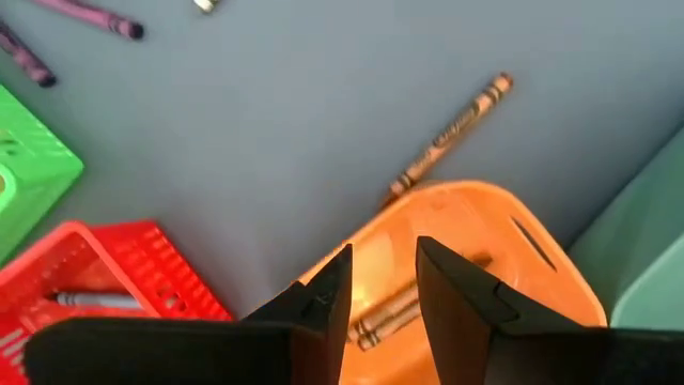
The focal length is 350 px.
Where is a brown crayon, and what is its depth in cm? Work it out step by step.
Pixel: (454, 127)
Opposite edges: (379, 206), (510, 75)
Apparent size = sqrt((510 - 379)^2 + (206 - 75)^2) = 185 px
Real size: about 9.2 cm
Depth = focal length * real size / apparent size = 350 * 9.2 / 185 = 17.4 cm
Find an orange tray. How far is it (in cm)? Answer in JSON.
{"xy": [469, 214], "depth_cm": 17.9}
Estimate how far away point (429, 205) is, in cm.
18.3
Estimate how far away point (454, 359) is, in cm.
7.6
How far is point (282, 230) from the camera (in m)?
0.201
